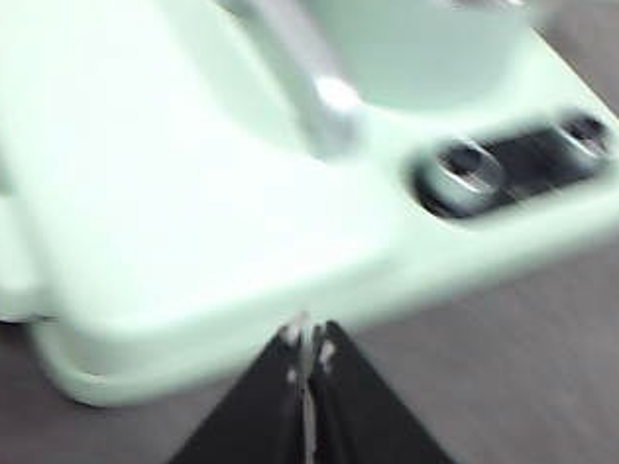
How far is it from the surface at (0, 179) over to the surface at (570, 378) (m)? 0.302
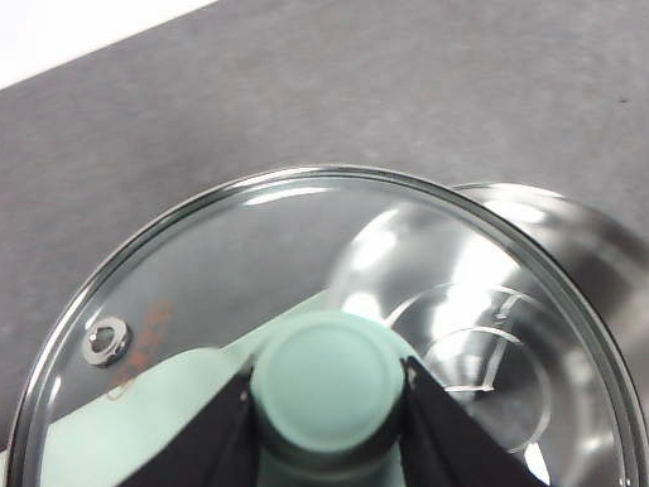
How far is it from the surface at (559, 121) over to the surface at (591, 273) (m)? 0.250
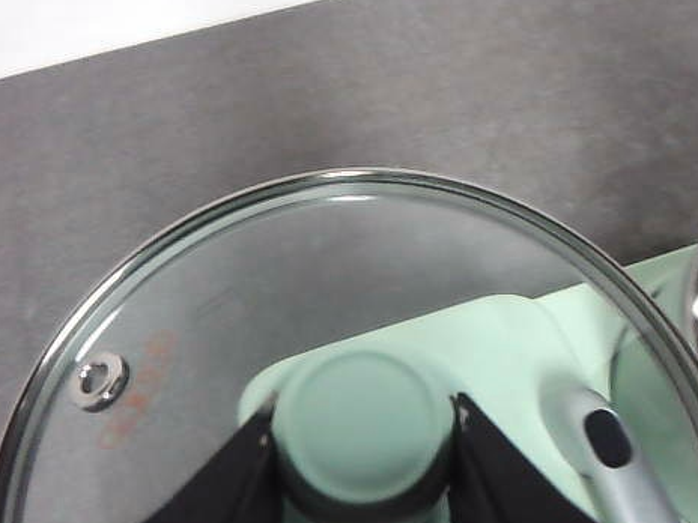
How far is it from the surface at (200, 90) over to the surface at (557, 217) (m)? 0.276
